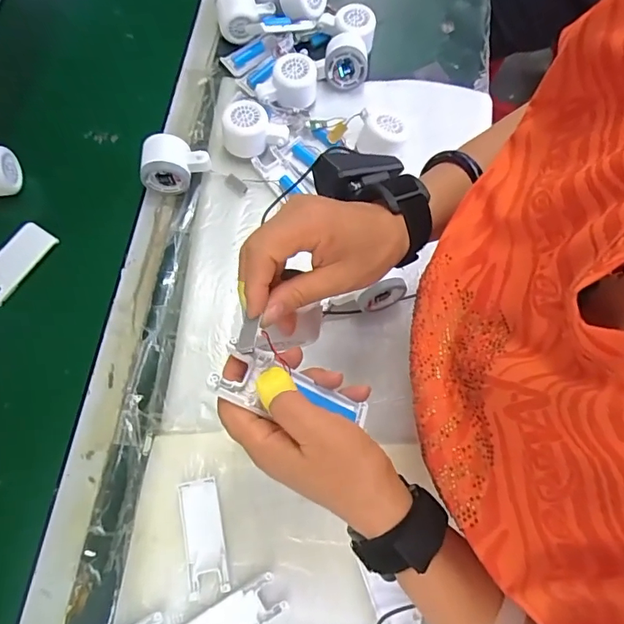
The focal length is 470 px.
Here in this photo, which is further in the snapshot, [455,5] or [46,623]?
[455,5]

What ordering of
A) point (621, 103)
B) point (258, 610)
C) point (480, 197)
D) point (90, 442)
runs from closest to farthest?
1. point (621, 103)
2. point (480, 197)
3. point (258, 610)
4. point (90, 442)

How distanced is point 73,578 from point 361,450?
0.392m

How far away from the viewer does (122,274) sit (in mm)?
573

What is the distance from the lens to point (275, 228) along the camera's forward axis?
0.910 ft

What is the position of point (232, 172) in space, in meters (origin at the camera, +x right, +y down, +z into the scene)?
(-0.103, -0.180, 0.600)

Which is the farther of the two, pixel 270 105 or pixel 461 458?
pixel 270 105

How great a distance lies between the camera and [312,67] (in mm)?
598

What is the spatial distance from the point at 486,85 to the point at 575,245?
0.565m

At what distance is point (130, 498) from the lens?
19.20 inches

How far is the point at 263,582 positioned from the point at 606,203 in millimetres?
431

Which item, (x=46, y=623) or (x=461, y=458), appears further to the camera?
(x=46, y=623)

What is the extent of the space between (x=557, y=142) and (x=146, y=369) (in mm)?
453

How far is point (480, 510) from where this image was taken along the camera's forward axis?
239 millimetres

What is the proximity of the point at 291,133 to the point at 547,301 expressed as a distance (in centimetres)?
48.2

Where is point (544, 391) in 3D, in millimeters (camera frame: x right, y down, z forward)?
(102, 35, 204)

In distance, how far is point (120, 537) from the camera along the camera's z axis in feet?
1.560

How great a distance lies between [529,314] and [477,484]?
0.093 metres

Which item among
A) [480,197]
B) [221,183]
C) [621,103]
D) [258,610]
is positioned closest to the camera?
[621,103]

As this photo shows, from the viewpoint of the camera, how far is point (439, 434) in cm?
26.3

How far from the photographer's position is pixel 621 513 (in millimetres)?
176

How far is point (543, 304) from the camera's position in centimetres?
22.9

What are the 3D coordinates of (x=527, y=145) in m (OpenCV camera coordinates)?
(0.126, -0.097, 0.271)
